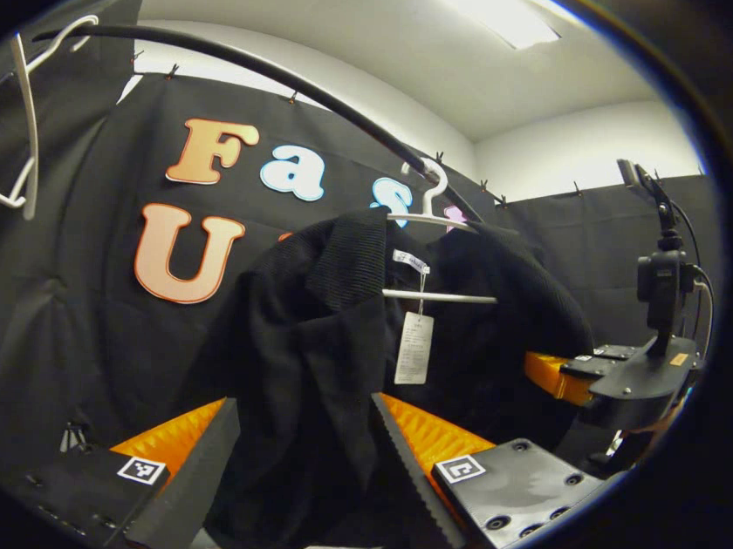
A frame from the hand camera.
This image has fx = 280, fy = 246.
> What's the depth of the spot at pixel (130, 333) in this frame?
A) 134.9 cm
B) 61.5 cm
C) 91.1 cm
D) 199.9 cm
B
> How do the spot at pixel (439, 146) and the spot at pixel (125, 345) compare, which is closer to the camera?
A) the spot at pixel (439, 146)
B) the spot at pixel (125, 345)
B
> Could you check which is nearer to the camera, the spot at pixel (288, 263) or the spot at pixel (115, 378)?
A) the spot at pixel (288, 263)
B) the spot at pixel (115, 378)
A
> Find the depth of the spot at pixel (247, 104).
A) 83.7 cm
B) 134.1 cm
A
